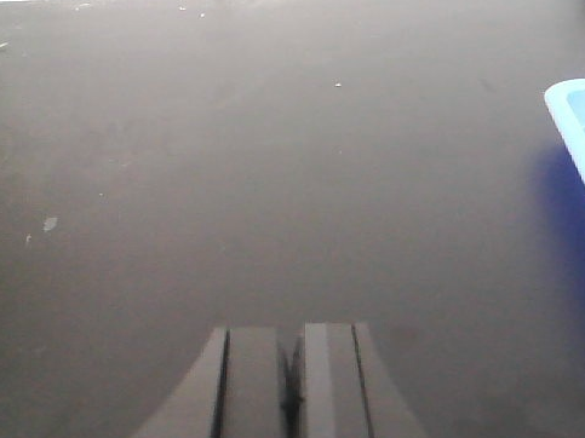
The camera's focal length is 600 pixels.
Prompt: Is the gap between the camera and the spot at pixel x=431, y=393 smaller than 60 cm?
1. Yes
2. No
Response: 1

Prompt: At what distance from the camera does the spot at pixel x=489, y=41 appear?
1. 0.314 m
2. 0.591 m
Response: 2

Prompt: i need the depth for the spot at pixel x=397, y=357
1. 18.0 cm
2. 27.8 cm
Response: 2

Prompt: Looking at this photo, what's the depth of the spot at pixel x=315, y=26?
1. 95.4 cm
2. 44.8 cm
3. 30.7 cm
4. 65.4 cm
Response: 4

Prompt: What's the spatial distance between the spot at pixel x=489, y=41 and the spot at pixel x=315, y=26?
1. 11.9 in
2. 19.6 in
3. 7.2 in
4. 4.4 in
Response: 3

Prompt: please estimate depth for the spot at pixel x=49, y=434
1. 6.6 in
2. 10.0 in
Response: 2

